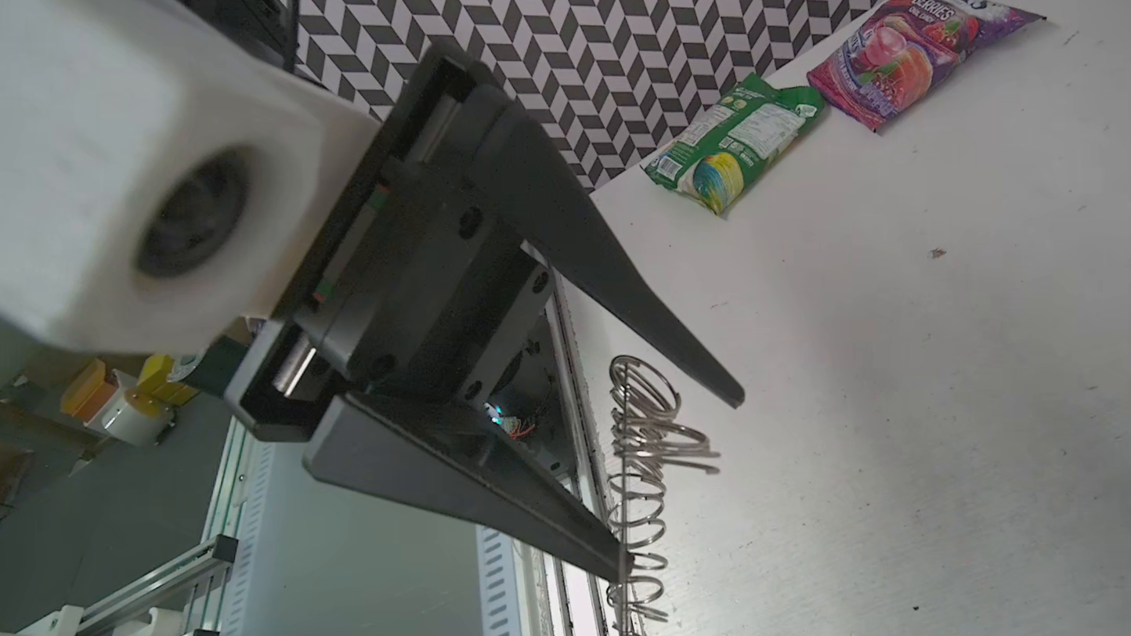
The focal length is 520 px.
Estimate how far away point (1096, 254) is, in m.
0.365
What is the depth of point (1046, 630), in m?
0.291
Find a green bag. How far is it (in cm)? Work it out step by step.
Location: (710, 164)
Edges: (679, 192), (785, 88)
Span in pixels = √((785 - 679)² + (192 - 88)²) = 148 px
Real span ≈ 15.7 cm
Depth = focal length · real span / span in pixels = 520 · 15.7 / 148 = 55.2 cm
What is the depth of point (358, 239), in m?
0.123
